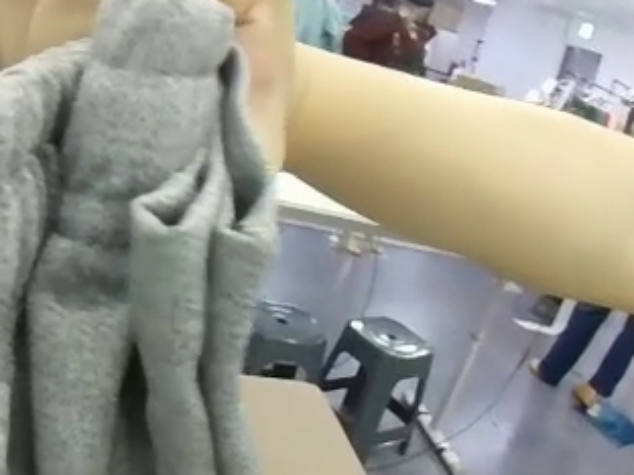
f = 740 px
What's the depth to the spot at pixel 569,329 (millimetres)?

3424 millimetres

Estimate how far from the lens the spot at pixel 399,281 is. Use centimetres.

429 centimetres

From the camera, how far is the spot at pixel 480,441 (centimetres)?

282 centimetres

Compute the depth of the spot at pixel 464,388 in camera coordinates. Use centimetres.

321 centimetres

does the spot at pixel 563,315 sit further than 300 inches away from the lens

no

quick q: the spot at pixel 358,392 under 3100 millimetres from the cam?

yes

